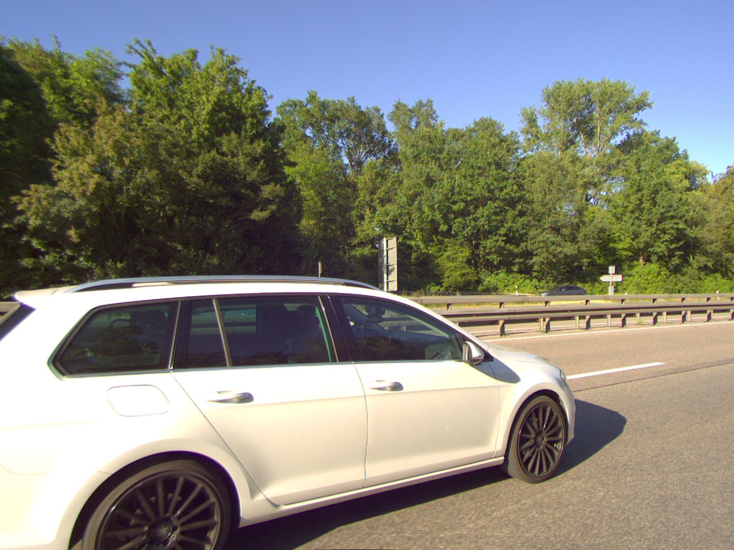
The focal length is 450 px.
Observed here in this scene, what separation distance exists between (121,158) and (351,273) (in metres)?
14.3

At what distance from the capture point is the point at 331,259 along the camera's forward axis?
2817 cm

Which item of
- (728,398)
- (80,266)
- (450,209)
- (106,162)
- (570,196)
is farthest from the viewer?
(450,209)

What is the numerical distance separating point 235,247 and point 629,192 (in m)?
49.2

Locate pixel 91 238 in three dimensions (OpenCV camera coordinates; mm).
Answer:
(-12870, -1664, 20911)

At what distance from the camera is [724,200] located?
59.5 m

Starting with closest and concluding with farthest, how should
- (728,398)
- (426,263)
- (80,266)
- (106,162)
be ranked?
(728,398) → (106,162) → (80,266) → (426,263)

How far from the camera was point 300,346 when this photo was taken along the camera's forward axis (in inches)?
127

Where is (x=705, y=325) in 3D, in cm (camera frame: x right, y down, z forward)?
(1058, 151, 1431)

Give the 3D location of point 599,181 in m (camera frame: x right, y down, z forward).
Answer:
(32.15, -12.39, 63.04)

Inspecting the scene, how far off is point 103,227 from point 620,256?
5832 cm

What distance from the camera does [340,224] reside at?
69.0 meters

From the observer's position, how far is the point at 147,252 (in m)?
22.7

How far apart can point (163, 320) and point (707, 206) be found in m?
66.2

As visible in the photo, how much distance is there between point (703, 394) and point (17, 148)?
25599 mm

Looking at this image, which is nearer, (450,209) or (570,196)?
(570,196)

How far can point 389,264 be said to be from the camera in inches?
1127

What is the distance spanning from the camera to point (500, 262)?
187 feet

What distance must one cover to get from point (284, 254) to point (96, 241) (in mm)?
9801

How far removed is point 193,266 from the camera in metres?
23.4

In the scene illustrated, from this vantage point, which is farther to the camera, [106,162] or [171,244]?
[171,244]

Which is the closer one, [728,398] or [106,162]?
[728,398]

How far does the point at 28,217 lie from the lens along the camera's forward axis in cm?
1850
